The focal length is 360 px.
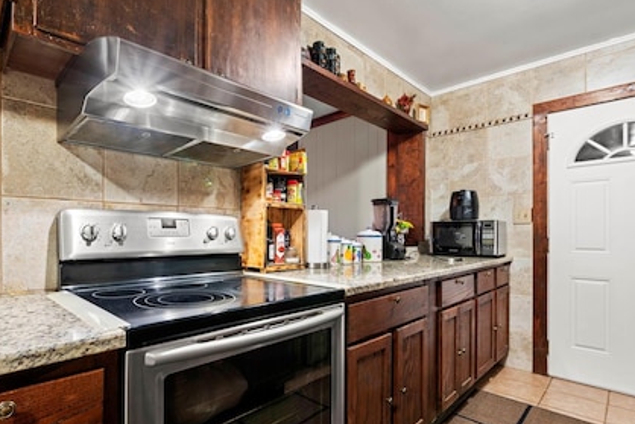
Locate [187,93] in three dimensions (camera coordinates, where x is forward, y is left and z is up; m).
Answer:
(1.01, 0.37, 0.33)

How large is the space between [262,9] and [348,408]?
1.51 metres

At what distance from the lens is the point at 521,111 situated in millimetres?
3188

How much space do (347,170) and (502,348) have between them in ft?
6.99

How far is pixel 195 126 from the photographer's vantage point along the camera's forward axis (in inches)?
46.8

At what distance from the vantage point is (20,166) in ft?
3.39

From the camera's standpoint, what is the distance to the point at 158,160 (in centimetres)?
142

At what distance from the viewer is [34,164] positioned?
1.06 meters

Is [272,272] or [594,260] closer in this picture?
[272,272]

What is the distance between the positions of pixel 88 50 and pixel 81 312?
2.18 ft

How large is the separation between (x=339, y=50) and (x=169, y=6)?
5.13ft

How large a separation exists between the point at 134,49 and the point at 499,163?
9.82ft

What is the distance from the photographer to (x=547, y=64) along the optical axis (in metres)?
3.13

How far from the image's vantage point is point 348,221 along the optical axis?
395cm

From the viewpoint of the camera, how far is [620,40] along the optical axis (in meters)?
2.90

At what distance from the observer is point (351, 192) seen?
3931mm

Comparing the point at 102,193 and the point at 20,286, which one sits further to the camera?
the point at 102,193

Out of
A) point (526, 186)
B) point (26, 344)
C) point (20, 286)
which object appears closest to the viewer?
point (26, 344)

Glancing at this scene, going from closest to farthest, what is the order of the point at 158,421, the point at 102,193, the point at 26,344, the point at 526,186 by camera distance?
1. the point at 26,344
2. the point at 158,421
3. the point at 102,193
4. the point at 526,186

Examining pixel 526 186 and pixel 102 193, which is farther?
pixel 526 186

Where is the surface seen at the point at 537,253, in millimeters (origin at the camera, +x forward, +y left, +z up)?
(3024, -1605, -339)

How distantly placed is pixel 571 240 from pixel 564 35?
1.38 metres

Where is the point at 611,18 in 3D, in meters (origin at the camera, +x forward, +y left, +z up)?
(2.65, -1.72, 1.13)
